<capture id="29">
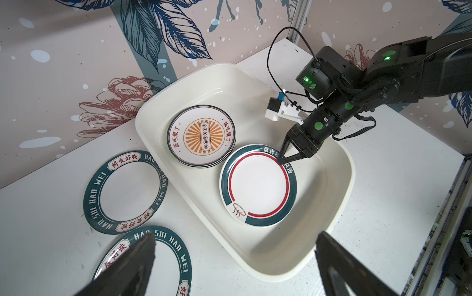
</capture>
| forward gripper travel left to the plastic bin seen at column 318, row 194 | 24.3 cm |
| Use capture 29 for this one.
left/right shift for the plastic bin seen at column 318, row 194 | 20.7 cm to the right |
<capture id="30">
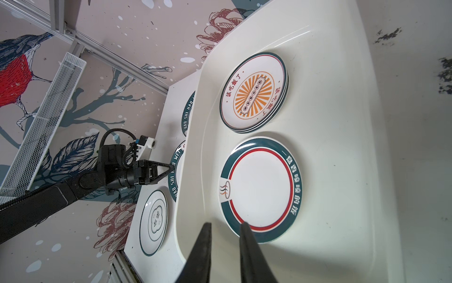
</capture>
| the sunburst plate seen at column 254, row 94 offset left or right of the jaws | 7.2 cm to the right |
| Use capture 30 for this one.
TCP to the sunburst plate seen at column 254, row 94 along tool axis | 30.9 cm |
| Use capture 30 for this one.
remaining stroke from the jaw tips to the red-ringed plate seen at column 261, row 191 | 16.4 cm |
